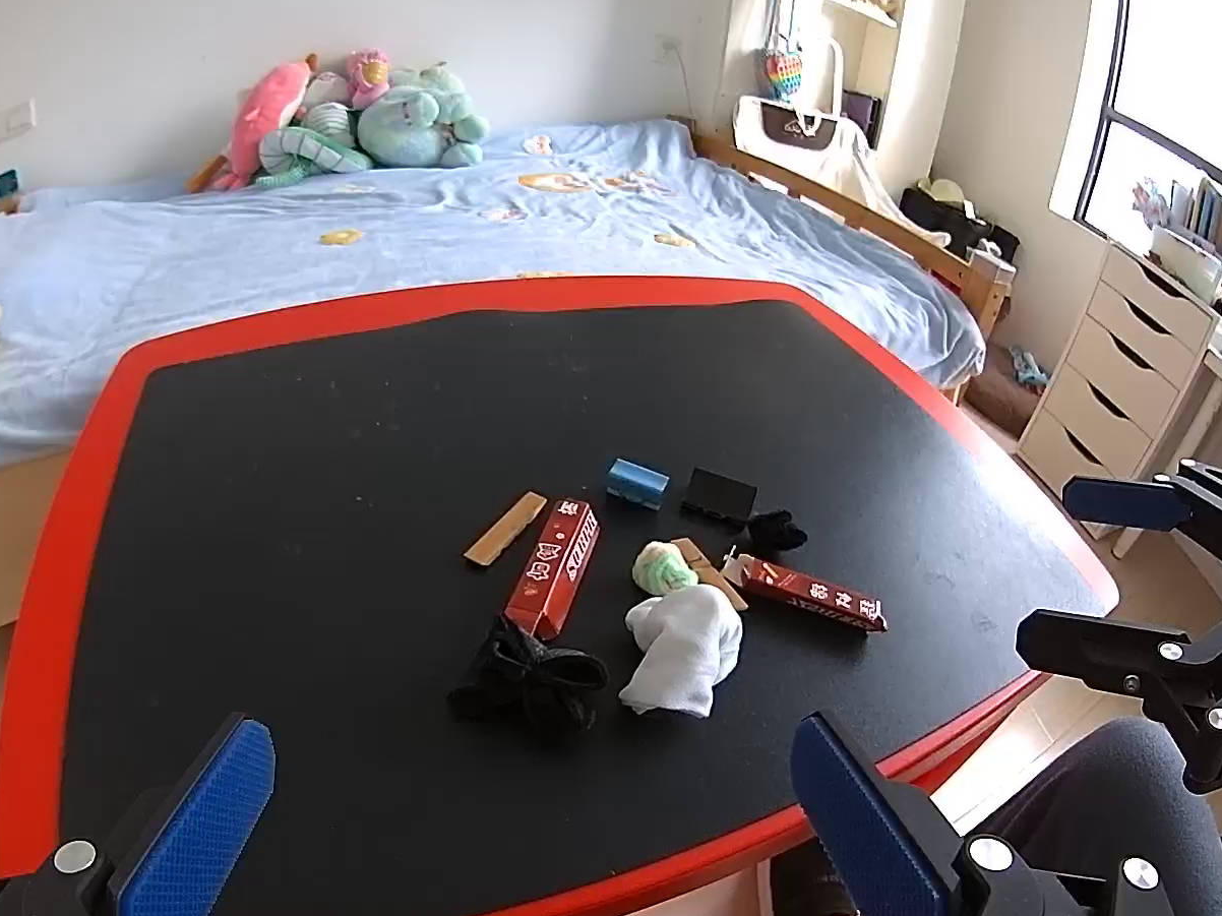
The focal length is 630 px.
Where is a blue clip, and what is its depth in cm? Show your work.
Position in the image: (637, 484)
Endpoints: (606, 475), (664, 494)
Size in the image = sqrt((664 - 606)**2 + (494 - 475)**2) = 61 px
Real size ~ 3.4 cm
Depth = focal length * real size / size in the image = 630 * 3.4 / 61 = 35.1 cm
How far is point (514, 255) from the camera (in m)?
0.780
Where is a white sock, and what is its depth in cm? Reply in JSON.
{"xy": [683, 652], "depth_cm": 23.3}
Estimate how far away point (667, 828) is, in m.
0.222
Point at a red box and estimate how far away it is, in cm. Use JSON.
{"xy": [553, 565], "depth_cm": 29.4}
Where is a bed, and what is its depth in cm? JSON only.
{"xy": [424, 248], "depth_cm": 79.8}
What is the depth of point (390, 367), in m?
0.441
